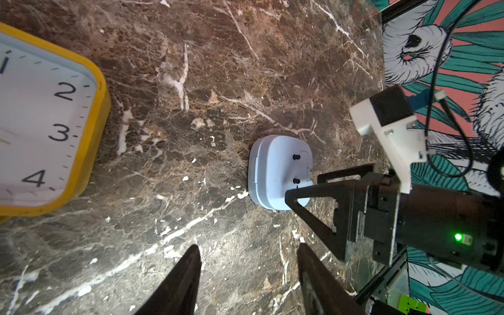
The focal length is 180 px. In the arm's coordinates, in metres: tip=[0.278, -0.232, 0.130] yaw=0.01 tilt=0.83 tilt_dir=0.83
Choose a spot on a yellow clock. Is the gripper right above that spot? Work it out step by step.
Yellow clock: pixel (41, 130)
Spot straight below the gripper: (182, 213)
Error right in the image ~ -0.098 m
Error up in the image ~ 0.065 m
Image right, in the arm's axes = (cos(yaw), sin(yaw)) = (cos(0.01), sin(0.01)) = (1.000, 0.010)
Image up, in the arm's axes = (-sin(yaw), cos(yaw)) = (-0.010, 1.000)
Move = error right * image right + error up * image up = -0.098 * (1.000, 0.010) + 0.065 * (-0.010, 1.000) = (-0.099, 0.064) m
Goal = tip + move = (0.278, -0.232) + (-0.099, 0.064) = (0.179, -0.168) m
Distance to move = sqrt((-0.099)**2 + 0.064**2) = 0.118 m
Lined up (within 0.02 m)? 0.118 >= 0.02, so no
